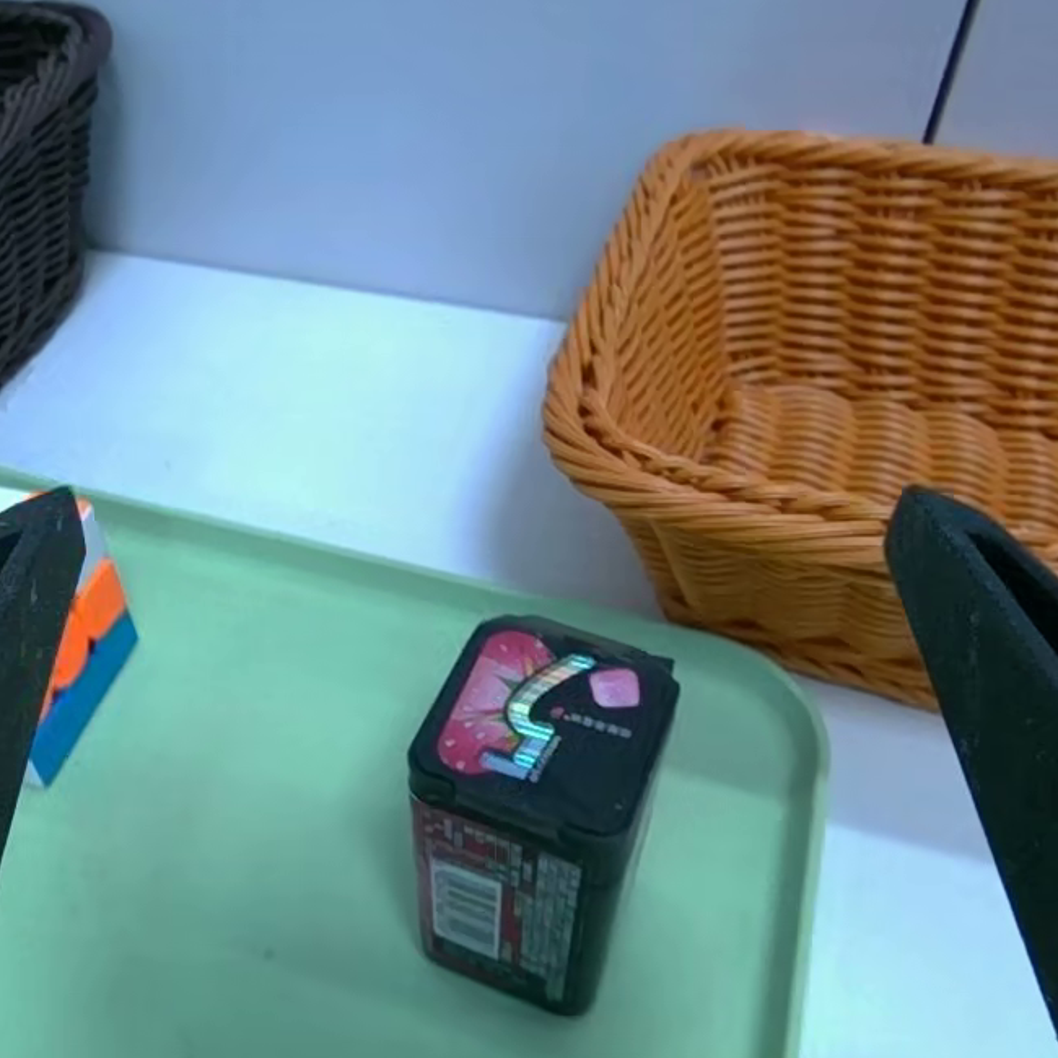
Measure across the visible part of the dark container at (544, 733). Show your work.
Actual span ≈ 4.2 cm
Edges: (410, 773), (638, 842)
Span in pixels = √((638 - 410)² + (842 - 773)²) = 238 px
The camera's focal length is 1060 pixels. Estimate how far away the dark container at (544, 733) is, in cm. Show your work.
Depth = focal length × actual span / span in pixels = 1060 × 4.2 / 238 = 18.7 cm
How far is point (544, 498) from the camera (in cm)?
37.3
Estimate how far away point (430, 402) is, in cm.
41.3
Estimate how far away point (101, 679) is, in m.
0.308
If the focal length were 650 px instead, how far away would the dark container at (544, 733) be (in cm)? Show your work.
Depth = focal length × actual span / span in pixels = 650 × 4.2 / 238 = 11.5 cm
